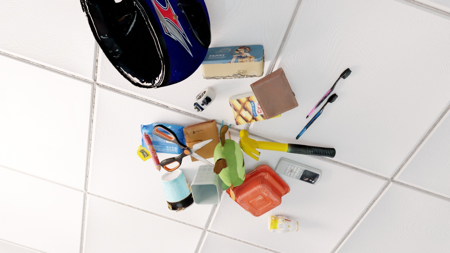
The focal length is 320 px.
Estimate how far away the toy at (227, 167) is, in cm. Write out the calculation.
Edge pixels: (226, 125), (233, 200)
True size ≈ 22.8 cm
Size in the image = √((233 − 226)² + (200 − 125)²) = 75 px
Depth = focal length × true size ÷ size in the image = 320 × 22.8 ÷ 75 = 97.3 cm
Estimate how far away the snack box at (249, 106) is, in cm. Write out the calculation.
Edge pixels: (242, 93), (251, 122)
True size ≈ 9.0 cm
Size in the image = √((251 − 242)² + (122 − 93)²) = 30 px
Depth = focal length × true size ÷ size in the image = 320 × 9.0 ÷ 30 = 96.0 cm
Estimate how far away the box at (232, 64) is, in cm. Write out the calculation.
Edge pixels: (201, 65), (264, 61)
True size ≈ 17.1 cm
Size in the image = √((264 − 201)² + (65 − 61)²) = 63 px
Depth = focal length × true size ÷ size in the image = 320 × 17.1 ÷ 63 = 86.9 cm
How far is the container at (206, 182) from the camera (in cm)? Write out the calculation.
Edge pixels: (206, 164), (206, 204)
True size ≈ 13.5 cm
Size in the image = 204 − 164 = 40 px
Depth = focal length × true size ÷ size in the image = 320 × 13.5 ÷ 40 = 108.0 cm
